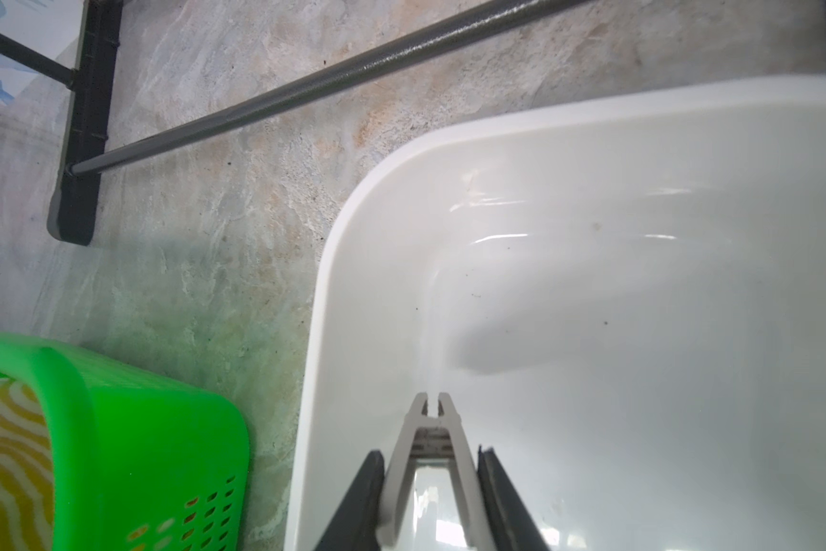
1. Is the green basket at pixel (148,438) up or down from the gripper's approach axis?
Down
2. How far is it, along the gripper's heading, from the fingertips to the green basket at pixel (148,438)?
3.6 centimeters
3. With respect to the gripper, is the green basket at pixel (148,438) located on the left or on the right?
Left
